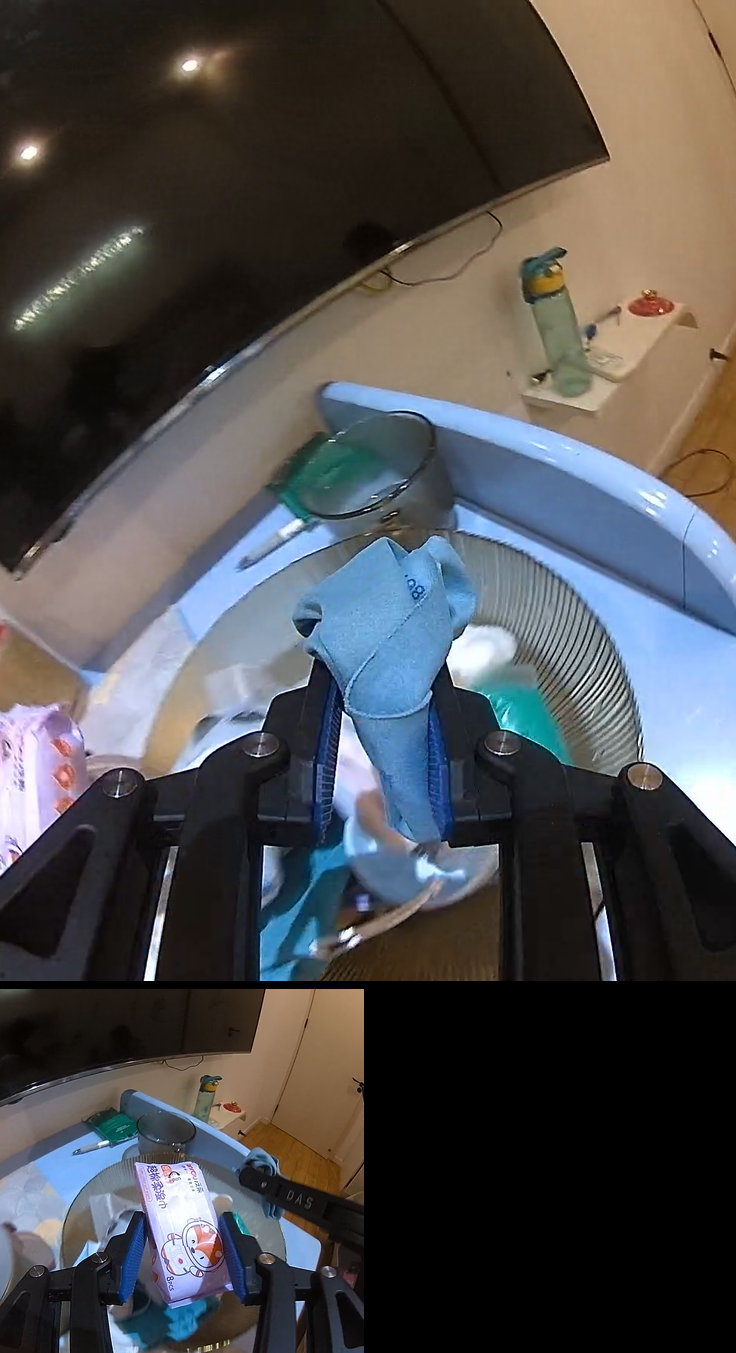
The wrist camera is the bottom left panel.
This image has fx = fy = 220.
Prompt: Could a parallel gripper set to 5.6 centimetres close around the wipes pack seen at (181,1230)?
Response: Yep

